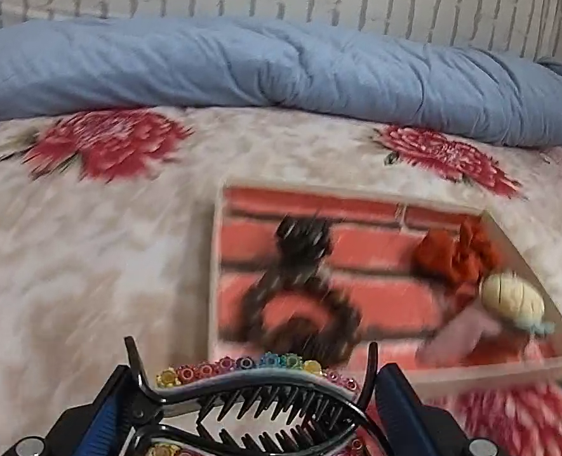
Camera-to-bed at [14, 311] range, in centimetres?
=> 25.5
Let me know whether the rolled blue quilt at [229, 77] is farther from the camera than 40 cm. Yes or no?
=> yes
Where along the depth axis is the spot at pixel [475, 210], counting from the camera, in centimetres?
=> 45.6
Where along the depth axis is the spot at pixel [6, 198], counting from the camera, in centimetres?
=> 38.4
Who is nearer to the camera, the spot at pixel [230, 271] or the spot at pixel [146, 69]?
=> spot at pixel [230, 271]
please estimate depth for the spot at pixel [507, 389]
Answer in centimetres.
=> 26.7
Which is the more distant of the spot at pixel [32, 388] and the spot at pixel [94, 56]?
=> spot at pixel [94, 56]
